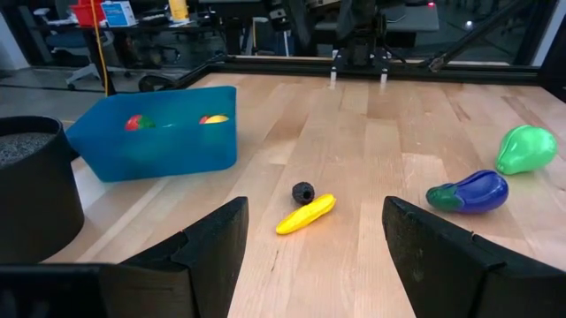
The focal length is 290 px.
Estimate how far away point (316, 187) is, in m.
0.315
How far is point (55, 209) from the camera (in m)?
0.243
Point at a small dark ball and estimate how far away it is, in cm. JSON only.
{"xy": [303, 190], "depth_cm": 28.2}
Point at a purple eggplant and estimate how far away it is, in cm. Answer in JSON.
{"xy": [470, 197], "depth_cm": 25.6}
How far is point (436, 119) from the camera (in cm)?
44.4
